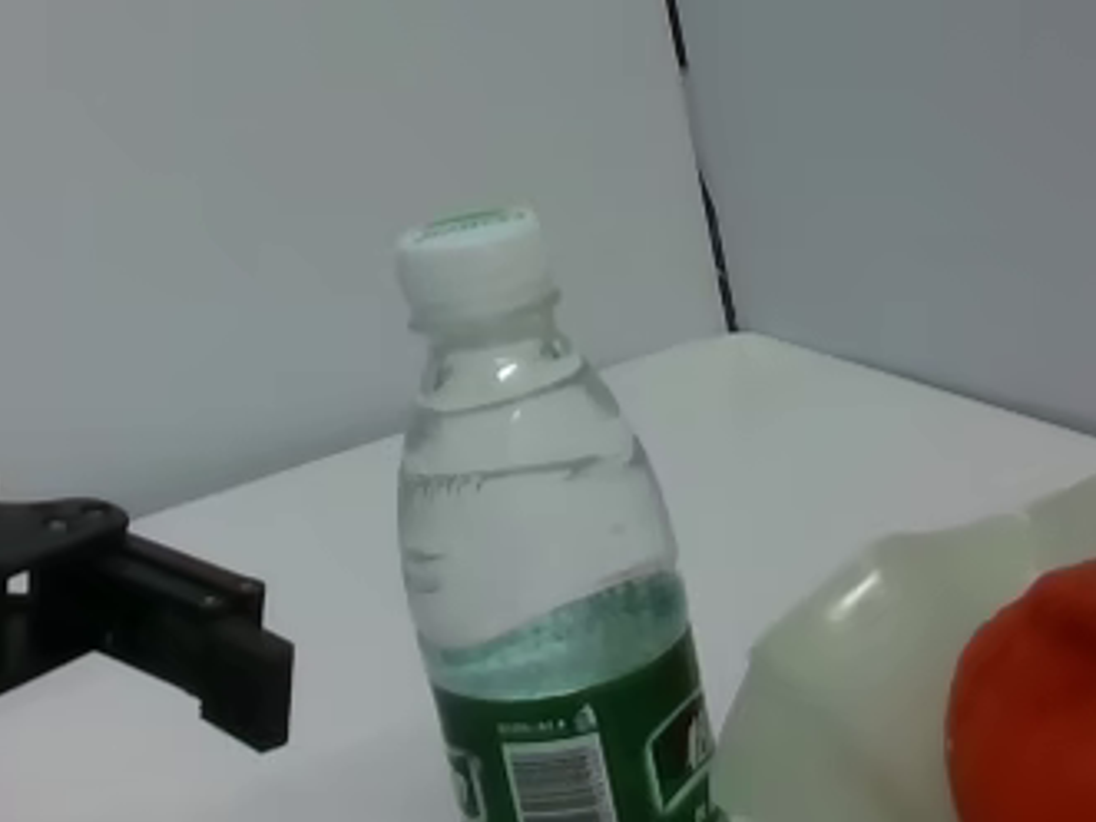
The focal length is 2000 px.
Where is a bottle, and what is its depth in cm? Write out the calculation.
Position in the image: (534, 525)
Endpoints: (420, 651), (682, 591)
Apparent size = sqrt((682 - 420)**2 + (651 - 591)**2) = 269 px
Actual size ~ 5.7 cm
Depth = focal length * actual size / apparent size = 2000 * 5.7 / 269 = 42.4 cm
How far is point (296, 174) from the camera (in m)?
0.88
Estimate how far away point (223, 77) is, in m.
0.86
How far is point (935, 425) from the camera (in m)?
0.78
